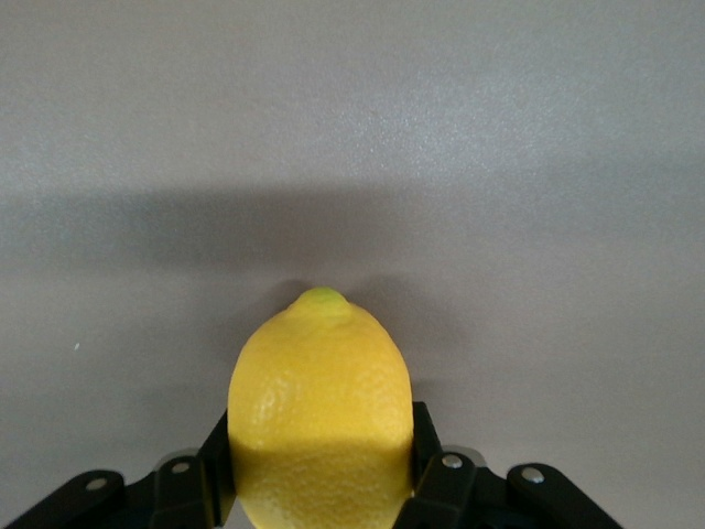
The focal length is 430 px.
Give me the range from the camera to the lemon at pixel (x=318, y=413).
A) 23 cm
B) 6 cm
C) 12 cm
D) 3 cm
C) 12 cm
Estimate the distance that separates pixel (x=412, y=326) and the lemon at pixel (x=318, y=413).
A) 3 cm
B) 10 cm
C) 16 cm
D) 6 cm
D) 6 cm
Please report the distance between the lens and pixel (x=251, y=106).
A) 23 cm
B) 15 cm
C) 10 cm
B) 15 cm
Between pixel (x=500, y=241) and pixel (x=449, y=277), what's the distance? Roughly is fine.
2 cm
Distance of pixel (x=449, y=277) from the lens?
A) 16 cm
B) 34 cm
A) 16 cm
Give me the range from the camera to pixel (x=87, y=433).
A) 11 cm
B) 17 cm
B) 17 cm
What is the Euclidean distance between pixel (x=63, y=52) and pixel (x=87, y=433)?
A) 27 cm
B) 14 cm
B) 14 cm
I want to know how far pixel (x=431, y=83) is from pixel (x=251, y=106).
A) 4 cm
B) 9 cm
C) 6 cm
C) 6 cm
